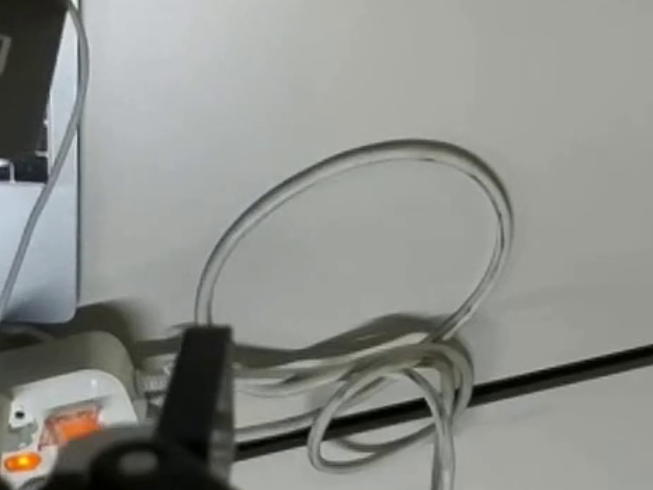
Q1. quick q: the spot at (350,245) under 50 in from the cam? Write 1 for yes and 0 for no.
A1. 1

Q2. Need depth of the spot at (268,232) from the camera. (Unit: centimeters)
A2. 60.3 cm

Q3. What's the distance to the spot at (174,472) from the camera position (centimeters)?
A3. 11.3 cm

